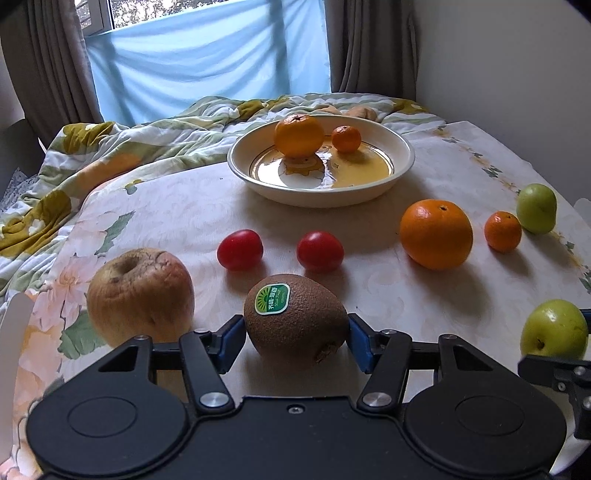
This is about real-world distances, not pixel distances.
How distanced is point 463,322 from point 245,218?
199mm

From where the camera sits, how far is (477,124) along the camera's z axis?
816mm

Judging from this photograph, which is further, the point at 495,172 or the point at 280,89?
the point at 280,89

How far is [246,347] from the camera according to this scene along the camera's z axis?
16.1 cm

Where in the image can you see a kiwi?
[296,321]

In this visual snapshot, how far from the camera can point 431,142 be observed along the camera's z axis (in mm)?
345

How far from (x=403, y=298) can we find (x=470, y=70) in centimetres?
110.9

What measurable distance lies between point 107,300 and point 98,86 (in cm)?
158.8

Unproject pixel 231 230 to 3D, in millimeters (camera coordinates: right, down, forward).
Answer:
(-57, -24, 237)

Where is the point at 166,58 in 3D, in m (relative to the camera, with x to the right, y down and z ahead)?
(-0.676, -1.036, 1.037)

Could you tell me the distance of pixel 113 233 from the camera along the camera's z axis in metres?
0.25

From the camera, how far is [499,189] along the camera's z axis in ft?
0.85

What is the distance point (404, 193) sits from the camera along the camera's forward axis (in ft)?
0.85

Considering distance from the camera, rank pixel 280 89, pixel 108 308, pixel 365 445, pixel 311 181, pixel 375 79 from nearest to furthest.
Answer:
pixel 365 445, pixel 108 308, pixel 311 181, pixel 375 79, pixel 280 89

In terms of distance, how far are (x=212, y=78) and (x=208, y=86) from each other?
0.05 meters

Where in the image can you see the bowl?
[401,163]

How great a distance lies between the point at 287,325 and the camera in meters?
0.12

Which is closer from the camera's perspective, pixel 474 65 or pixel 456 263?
pixel 456 263

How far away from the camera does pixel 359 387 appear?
139 millimetres
